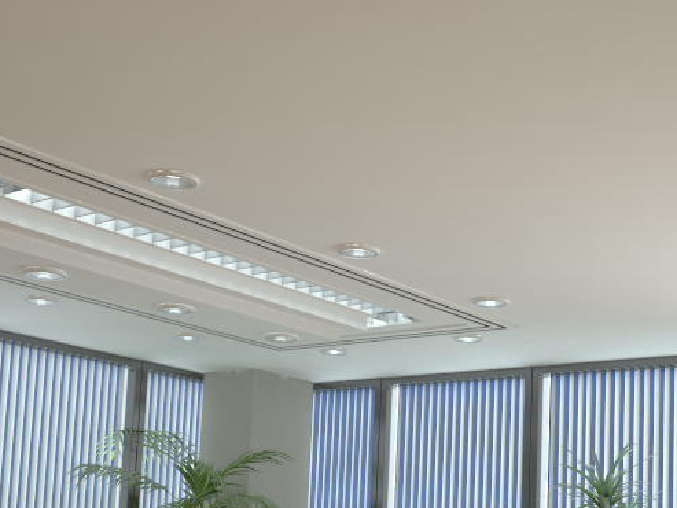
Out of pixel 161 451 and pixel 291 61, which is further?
pixel 161 451

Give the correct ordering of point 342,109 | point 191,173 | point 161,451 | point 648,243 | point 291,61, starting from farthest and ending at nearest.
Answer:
point 161,451 > point 648,243 > point 191,173 > point 342,109 > point 291,61

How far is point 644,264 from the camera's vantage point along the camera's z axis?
6.46 metres

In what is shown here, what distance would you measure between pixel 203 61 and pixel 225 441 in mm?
6605

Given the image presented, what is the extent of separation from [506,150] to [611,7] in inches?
49.6

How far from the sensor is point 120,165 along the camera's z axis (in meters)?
5.35

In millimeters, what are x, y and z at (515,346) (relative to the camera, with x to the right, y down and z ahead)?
(1305, 680, 8871)

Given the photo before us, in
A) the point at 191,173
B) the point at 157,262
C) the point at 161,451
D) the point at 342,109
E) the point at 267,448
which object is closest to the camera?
the point at 342,109

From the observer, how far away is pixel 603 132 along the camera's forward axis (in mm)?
4660

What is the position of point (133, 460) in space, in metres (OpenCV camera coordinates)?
(-1.71, 1.73, 10.07)

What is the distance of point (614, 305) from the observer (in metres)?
7.43

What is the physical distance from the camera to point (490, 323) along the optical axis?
26.5ft

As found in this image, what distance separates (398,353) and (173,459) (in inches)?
80.2

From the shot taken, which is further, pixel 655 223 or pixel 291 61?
pixel 655 223

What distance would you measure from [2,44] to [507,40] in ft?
5.49

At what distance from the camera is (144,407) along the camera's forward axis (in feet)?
33.6

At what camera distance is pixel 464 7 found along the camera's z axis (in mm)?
3749

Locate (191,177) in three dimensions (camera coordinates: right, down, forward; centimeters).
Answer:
(-64, -32, 542)

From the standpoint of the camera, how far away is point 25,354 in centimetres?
951

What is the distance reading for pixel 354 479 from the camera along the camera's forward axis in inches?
422

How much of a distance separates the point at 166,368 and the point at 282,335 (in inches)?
115

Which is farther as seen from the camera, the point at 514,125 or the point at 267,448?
the point at 267,448

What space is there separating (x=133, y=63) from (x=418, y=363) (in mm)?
5823
